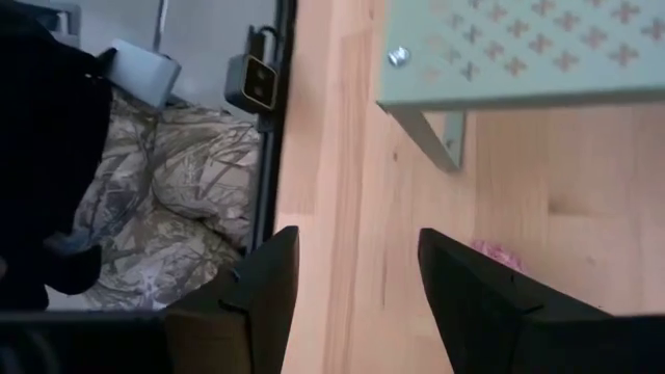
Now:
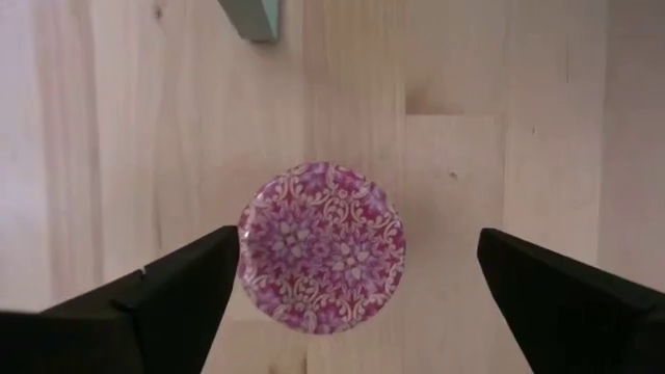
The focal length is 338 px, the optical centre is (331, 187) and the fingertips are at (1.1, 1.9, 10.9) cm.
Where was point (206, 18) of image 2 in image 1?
[420, 159]
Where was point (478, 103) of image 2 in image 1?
[611, 209]
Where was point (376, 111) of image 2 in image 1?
[525, 212]
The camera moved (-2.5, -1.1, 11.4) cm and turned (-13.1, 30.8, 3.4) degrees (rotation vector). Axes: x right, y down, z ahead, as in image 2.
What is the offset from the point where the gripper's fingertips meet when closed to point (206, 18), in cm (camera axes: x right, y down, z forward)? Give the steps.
In image 1: (420, 159)
Lens distortion: small
Corrected for the turn = (420, 159) rotated by (13.1, -30.8, -3.4) degrees = (228, 76)
Shift in y = 76 - 18 = 58 px
Pixels from centre = 76 - 187 = -111 px
Depth = (focal length · move down - pixels from centre · move ahead) / shift = (338 · (-1.1) - (-111) · 11.4) / 58 = (-371.8 - (-1265.4)) / 58 = 893.6 / 58 = 15.4 cm
Right of the camera ≈ -5.8 cm
Down from the camera ≈ -7.8 cm
Offset = (right, down, depth) - fingertips = (-5.8, -7.8, 15.4) - (1.1, 1.9, 10.9) = (-6.9, -9.7, 4.5) cm
Would closing now pinch that exact spot? no
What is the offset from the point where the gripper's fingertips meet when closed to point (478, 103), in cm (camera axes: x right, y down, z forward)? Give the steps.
In image 1: (611, 209)
Lens distortion: small
Corrected for the turn = (611, 209) rotated by (13.1, -30.8, -3.4) degrees = (384, 125)
Shift in x = 384 - 478 = -94 px
Pixels from centre = 384 - 331 = 53 px
Depth = (focal length · move right - pixels from centre · move ahead) / shift = (338 · (-2.5) - 53 · 11.4) / (-94) = (-845 - 604.2) / (-94) = -1449.2 / (-94) = 15.4 cm
Right of the camera = (x - centre x) · depth / focal length = (478 - 331) · 15.4 / 338 = 6.7 cm
Down from the camera = (y - centre y) · depth / focal length = (103 - 187) · 15.4 / 338 = -3.8 cm
Offset = (right, down, depth) - fingertips = (6.7, -3.8, 15.4) - (1.1, 1.9, 10.9) = (5.6, -5.7, 4.5) cm
Would closing now pinch that exact spot? no
